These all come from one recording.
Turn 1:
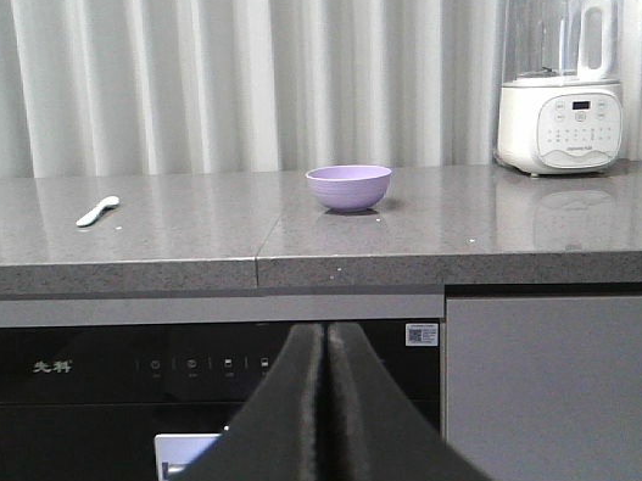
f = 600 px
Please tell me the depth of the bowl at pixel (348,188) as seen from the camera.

Around 89.8 cm

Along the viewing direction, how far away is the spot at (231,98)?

Around 135.9 cm

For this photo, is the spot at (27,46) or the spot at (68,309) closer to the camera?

The spot at (68,309)

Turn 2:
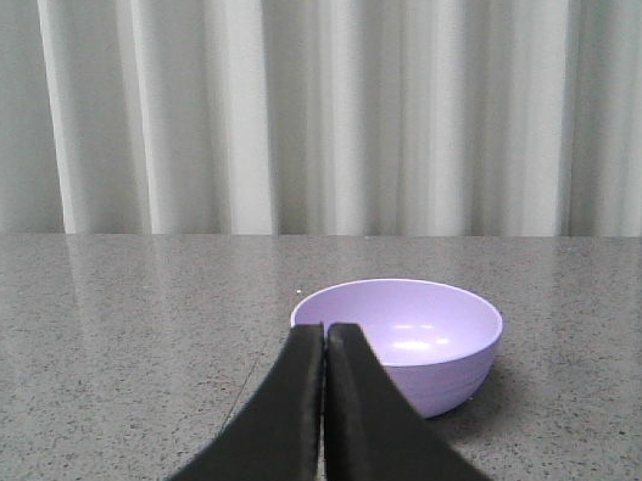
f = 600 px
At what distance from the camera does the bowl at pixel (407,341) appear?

Around 44.3 cm

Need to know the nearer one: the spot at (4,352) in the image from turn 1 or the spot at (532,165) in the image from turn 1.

The spot at (4,352) in the image from turn 1

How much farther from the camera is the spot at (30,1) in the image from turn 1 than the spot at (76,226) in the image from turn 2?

45.8 cm

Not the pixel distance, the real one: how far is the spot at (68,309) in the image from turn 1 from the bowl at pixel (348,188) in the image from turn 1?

Around 41.3 cm

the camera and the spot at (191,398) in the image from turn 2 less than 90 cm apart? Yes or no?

Yes

